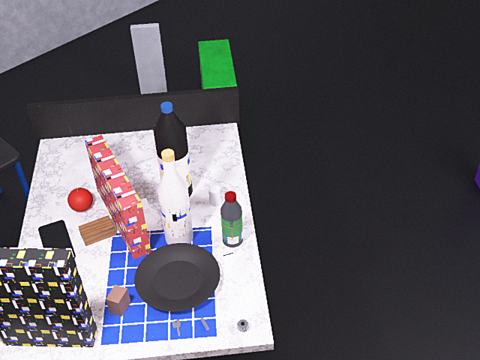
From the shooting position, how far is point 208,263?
1.574 meters

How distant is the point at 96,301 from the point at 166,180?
35.0 centimetres

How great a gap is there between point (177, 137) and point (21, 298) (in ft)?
1.853

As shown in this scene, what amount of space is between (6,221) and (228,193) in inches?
69.32

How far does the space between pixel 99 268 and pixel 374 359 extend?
4.067ft

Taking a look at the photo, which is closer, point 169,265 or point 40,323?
point 40,323

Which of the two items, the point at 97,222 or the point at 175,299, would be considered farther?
the point at 97,222

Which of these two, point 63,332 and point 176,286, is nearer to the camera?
point 63,332

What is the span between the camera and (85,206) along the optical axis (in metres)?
1.711

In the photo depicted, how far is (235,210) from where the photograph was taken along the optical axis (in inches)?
60.82

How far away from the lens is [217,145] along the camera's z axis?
6.375 ft

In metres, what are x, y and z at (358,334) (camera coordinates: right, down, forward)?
(0.470, 0.610, 2.416)

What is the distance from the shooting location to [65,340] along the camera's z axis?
4.590 feet

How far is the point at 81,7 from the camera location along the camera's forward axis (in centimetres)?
406.9

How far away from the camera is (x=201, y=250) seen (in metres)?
1.601

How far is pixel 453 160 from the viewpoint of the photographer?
10.351 ft

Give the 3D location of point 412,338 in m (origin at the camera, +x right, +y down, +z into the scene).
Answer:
(0.678, 0.622, 2.396)

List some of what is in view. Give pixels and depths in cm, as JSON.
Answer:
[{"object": "block", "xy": [97, 230], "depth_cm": 163.7}]
